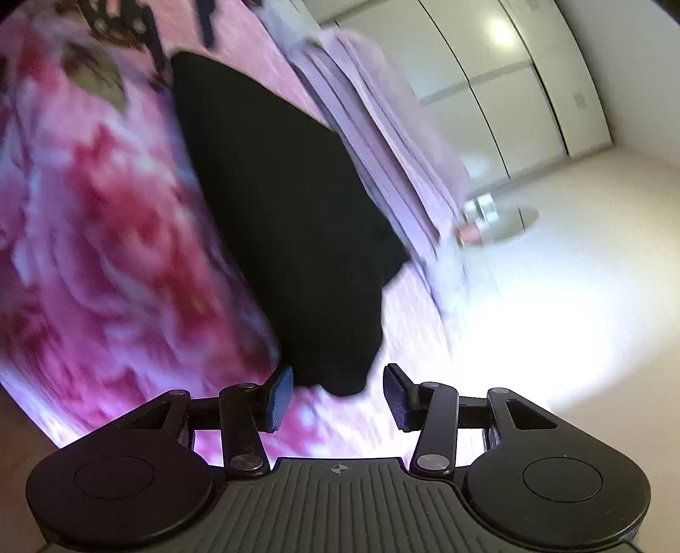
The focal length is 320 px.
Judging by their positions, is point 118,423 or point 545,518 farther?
point 118,423

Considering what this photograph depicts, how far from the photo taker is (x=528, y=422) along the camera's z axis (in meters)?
0.070

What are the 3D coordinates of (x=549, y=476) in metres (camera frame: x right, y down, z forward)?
(0.041, 0.036, 0.046)

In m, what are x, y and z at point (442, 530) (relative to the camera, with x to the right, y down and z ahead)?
(0.016, 0.038, 0.040)

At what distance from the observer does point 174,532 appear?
35 millimetres

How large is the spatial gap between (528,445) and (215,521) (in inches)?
2.50

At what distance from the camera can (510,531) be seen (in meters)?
0.036

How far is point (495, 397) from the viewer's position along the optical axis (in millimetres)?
83

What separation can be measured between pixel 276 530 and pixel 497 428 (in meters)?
0.056

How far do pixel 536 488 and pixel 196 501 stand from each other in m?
0.062

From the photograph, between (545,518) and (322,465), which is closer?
(545,518)

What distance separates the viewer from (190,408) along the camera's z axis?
7.7cm

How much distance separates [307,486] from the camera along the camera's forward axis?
5.1 centimetres

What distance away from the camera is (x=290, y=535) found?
3.9 centimetres

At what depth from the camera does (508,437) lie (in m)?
0.060

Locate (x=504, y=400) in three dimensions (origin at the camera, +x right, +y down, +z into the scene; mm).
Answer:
(46, 30, 80)

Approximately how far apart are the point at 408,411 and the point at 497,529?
5.8cm

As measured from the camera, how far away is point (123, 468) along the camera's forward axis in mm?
45
